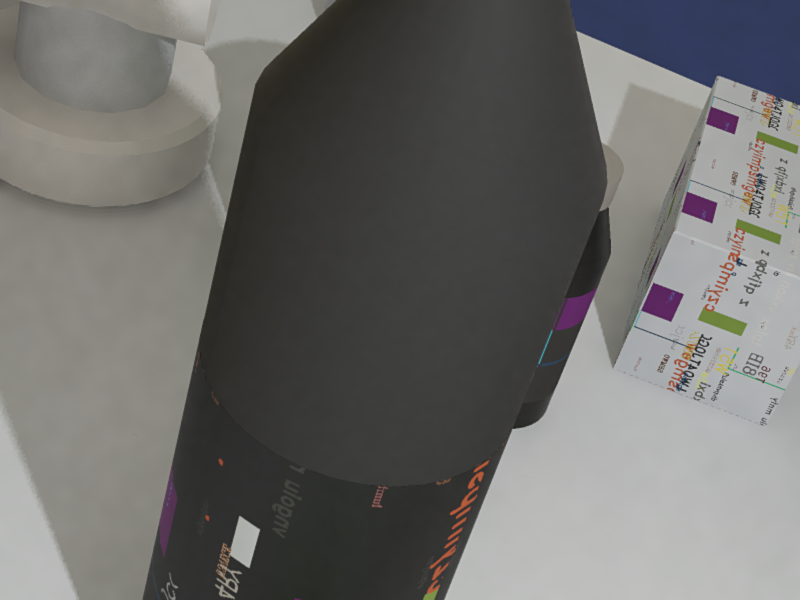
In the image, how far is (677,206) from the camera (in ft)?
2.323

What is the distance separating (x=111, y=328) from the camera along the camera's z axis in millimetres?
672

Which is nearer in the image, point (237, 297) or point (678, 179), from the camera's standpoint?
point (237, 297)

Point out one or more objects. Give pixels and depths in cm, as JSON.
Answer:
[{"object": "box", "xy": [725, 261], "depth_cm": 67.7}]

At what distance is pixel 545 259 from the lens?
391mm

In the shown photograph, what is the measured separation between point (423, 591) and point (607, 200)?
202 mm

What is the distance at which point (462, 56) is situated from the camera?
0.368m

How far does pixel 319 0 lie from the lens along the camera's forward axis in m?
0.890

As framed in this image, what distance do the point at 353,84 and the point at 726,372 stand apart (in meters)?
0.371

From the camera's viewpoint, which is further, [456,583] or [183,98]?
[183,98]

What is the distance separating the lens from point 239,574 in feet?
1.504

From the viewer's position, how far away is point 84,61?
2.289ft

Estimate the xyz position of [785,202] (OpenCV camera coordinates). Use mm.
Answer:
(160, -41, 709)

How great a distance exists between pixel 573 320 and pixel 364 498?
0.774 ft

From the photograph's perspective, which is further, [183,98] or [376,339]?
[183,98]

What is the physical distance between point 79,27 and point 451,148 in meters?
0.355

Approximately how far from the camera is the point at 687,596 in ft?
2.091

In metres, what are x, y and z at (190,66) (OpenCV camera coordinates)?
(-0.093, -0.104, 0.756)
